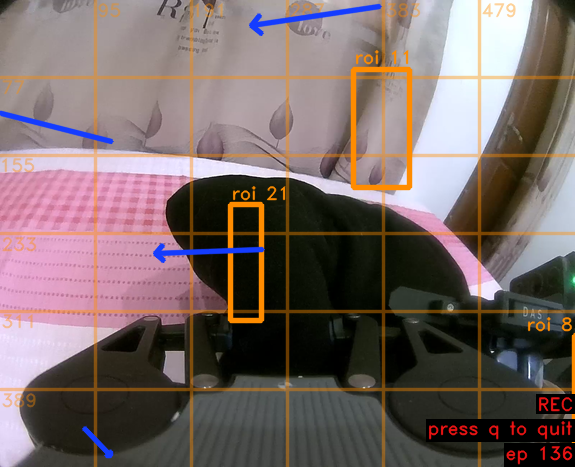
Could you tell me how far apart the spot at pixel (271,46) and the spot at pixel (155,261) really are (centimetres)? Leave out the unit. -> 41
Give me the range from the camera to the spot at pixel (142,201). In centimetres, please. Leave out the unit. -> 34
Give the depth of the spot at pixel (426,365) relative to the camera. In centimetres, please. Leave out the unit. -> 6
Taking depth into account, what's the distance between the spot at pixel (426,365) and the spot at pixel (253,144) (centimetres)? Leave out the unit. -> 53
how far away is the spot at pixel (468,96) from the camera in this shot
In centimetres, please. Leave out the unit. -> 64
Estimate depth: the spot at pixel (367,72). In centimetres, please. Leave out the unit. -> 49
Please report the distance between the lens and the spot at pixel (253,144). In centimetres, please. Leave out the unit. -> 53
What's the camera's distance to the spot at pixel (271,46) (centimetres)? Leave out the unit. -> 40
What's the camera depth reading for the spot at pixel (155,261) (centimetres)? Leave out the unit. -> 27
